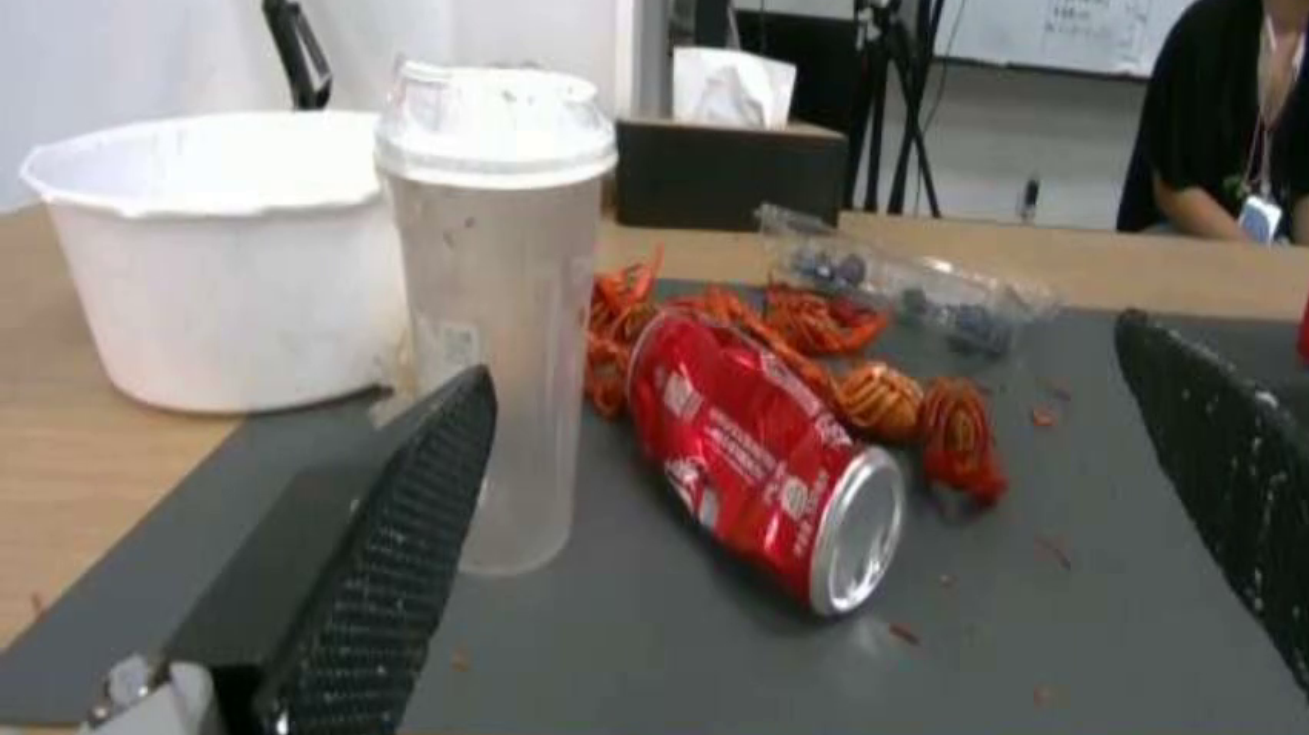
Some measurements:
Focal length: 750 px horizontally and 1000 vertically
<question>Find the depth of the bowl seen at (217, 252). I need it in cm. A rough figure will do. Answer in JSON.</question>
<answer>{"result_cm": 35}</answer>
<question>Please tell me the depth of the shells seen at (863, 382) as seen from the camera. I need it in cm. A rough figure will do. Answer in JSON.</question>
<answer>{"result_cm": 41}</answer>
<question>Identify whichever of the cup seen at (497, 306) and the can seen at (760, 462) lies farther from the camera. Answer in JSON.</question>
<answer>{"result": "can"}</answer>
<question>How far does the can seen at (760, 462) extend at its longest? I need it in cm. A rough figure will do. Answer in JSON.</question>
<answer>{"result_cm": 14}</answer>
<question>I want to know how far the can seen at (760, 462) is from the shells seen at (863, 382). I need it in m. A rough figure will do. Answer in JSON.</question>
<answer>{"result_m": 0.13}</answer>
